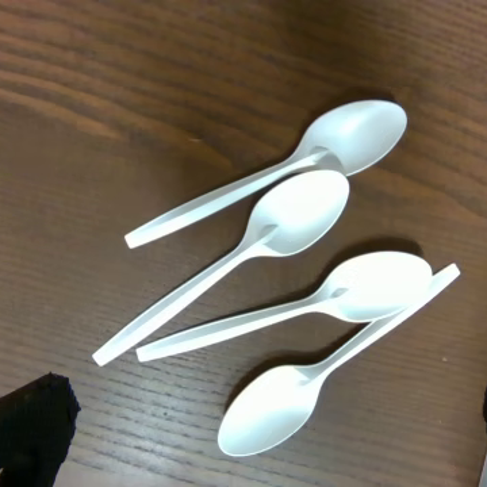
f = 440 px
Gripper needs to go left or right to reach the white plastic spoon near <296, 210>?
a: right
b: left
a
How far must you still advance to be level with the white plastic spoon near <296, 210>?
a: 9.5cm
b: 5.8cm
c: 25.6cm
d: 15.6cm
d
